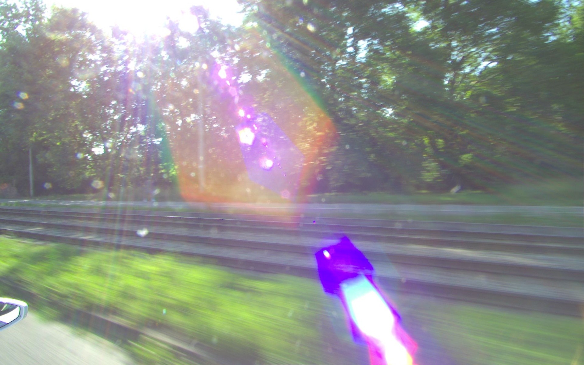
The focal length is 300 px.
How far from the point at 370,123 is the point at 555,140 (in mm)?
12466

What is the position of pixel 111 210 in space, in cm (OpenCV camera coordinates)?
(-953, 111, 1572)

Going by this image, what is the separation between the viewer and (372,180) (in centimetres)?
3455

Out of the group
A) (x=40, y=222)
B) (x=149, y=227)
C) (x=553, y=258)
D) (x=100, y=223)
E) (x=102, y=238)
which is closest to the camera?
(x=553, y=258)

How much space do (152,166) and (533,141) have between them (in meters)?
31.4

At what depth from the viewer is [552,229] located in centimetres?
725

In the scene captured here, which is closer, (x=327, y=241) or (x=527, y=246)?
(x=527, y=246)

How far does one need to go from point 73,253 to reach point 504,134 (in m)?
23.8

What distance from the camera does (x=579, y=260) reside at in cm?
518

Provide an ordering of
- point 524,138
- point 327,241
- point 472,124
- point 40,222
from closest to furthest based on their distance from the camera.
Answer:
1. point 327,241
2. point 40,222
3. point 524,138
4. point 472,124

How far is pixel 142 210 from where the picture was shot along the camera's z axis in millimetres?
14648

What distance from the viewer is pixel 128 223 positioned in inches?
444

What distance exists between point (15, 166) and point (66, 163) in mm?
14952

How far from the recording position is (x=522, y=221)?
316 inches

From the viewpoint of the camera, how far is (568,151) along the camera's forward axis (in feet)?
81.5

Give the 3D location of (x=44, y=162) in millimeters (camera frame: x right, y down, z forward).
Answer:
(-32573, -3249, 39234)

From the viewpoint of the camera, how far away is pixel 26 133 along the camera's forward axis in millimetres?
30771

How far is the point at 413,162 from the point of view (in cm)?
1983

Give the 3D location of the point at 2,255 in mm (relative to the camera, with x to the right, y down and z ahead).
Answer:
(-5630, 1259, 5805)

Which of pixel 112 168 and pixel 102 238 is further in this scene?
pixel 112 168

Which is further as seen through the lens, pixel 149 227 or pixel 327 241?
pixel 149 227

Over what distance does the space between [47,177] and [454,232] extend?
50475 mm

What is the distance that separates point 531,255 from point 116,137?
3152cm
